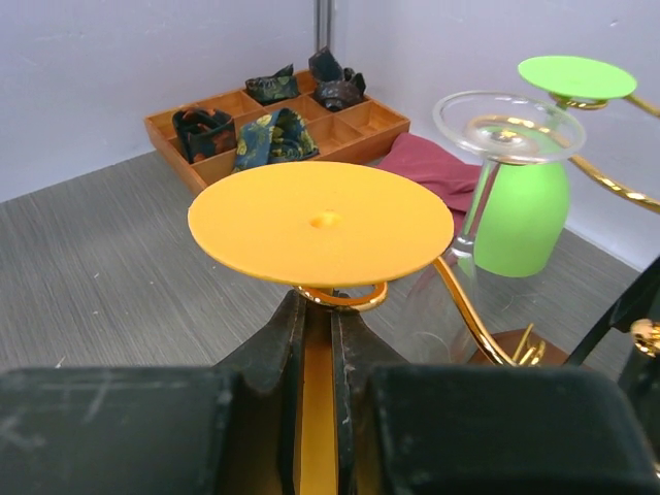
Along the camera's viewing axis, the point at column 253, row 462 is 0.054 meters out.
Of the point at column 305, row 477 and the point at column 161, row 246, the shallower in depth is the point at column 305, row 477.
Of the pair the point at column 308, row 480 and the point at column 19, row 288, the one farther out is the point at column 19, row 288.
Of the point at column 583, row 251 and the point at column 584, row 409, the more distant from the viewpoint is the point at column 583, row 251.
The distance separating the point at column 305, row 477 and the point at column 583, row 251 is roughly 0.536 meters.
